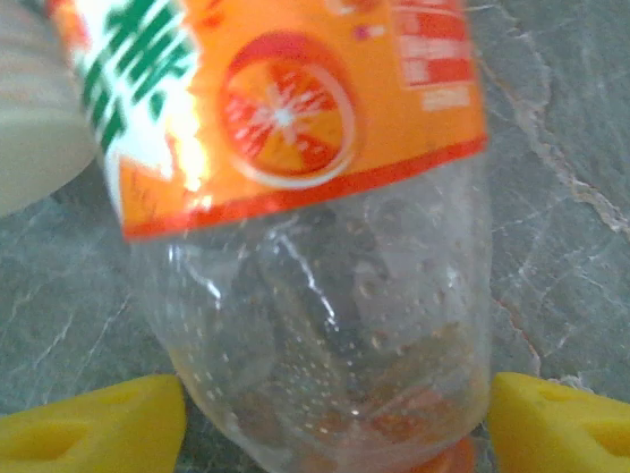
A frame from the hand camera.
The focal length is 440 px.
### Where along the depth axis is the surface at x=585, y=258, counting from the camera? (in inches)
Somewhere near 4.2 in.

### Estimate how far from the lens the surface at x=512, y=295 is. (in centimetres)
Its depth is about 10.4 cm.

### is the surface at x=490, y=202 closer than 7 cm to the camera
No

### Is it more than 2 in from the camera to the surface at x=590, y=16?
Yes

